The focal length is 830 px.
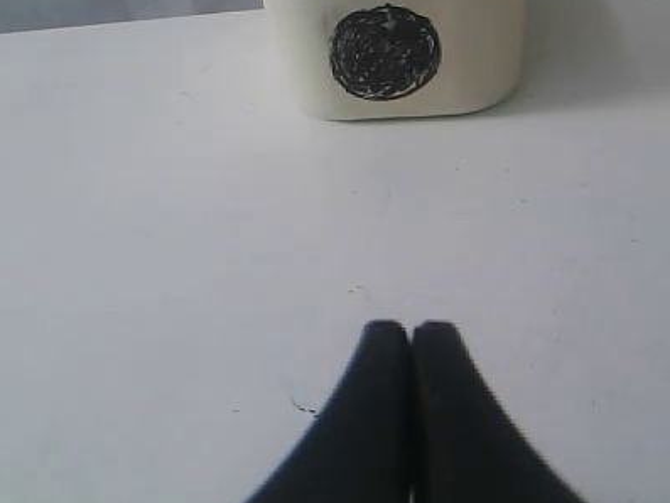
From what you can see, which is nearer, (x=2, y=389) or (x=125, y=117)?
(x=2, y=389)

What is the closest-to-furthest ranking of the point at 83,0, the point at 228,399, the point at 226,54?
the point at 228,399 < the point at 226,54 < the point at 83,0

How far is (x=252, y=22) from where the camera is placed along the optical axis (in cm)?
68.6

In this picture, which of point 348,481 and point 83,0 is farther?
point 83,0

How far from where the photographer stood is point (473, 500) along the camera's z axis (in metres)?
0.076

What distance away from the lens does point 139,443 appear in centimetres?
34.6

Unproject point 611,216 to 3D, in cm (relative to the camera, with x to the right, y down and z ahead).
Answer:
(14.1, -1.7, 41.6)

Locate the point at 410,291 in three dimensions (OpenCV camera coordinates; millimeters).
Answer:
(36, 19, 393)

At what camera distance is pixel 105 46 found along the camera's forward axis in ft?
2.241

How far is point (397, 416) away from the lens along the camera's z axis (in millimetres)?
92

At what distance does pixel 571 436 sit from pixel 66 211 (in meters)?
0.314

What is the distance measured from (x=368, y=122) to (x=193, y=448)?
0.843ft

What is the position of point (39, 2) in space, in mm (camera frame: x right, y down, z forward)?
(-276, -234, 787)

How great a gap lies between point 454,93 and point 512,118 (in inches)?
1.57

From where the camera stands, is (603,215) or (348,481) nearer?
(348,481)

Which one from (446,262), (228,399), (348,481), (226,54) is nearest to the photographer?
(348,481)

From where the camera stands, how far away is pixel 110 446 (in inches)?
13.63

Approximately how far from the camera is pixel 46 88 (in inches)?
24.88

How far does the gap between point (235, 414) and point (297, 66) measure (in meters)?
0.241

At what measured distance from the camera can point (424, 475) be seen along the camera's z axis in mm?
89

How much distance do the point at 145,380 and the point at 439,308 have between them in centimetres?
13.1

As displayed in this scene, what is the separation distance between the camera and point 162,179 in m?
0.506

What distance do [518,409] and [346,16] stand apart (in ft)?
0.826
